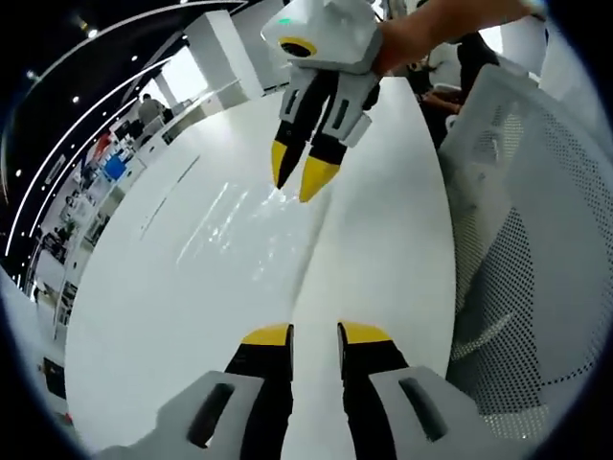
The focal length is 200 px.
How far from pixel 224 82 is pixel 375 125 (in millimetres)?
4148

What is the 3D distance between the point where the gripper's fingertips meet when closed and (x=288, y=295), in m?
0.069

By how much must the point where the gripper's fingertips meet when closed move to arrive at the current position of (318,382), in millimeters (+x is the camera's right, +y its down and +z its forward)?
(8, 75, 9)

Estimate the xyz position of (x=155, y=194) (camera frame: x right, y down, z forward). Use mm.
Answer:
(-486, -115, 483)

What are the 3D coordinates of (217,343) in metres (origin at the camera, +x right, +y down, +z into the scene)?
(-0.101, 0.120, 0.175)

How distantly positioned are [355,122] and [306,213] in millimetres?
128

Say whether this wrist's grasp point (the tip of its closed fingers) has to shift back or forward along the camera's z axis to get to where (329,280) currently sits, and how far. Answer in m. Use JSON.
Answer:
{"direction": "forward", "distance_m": 0.062}

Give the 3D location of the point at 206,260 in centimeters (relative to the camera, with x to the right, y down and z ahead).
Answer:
(-14.5, 4.0, 24.9)

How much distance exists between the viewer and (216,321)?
192mm

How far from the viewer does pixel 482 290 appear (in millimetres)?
128

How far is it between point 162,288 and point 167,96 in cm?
478.9

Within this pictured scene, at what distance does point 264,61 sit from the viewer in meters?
3.027

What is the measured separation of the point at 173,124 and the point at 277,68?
8.131 feet

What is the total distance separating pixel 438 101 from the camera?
622 millimetres

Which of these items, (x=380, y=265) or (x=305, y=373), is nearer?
(x=305, y=373)

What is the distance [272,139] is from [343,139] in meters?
0.298

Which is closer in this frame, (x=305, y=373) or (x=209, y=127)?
(x=305, y=373)

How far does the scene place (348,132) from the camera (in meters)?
0.150

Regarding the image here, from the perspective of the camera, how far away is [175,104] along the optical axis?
9.603 feet

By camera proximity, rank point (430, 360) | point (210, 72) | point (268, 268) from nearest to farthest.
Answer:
point (430, 360) < point (268, 268) < point (210, 72)

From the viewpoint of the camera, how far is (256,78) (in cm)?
309.2

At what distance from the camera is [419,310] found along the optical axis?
14.5cm

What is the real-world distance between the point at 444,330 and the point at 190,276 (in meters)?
0.304

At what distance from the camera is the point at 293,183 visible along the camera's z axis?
286 millimetres

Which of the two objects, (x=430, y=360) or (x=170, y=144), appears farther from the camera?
(x=170, y=144)

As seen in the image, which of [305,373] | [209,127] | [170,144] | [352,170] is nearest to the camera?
[305,373]

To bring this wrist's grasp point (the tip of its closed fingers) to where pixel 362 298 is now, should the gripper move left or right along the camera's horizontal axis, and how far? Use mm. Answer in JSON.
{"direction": "right", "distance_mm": 47}
